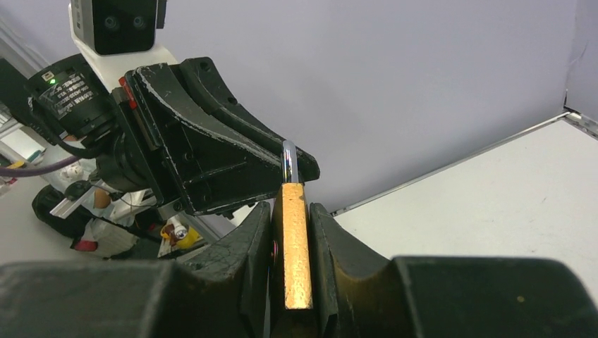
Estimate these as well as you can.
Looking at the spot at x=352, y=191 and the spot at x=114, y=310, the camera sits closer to the spot at x=114, y=310.
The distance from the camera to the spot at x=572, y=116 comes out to 75.2 cm.
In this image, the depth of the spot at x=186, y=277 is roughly 4.1 cm.
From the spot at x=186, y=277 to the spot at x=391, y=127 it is 78.6 cm.
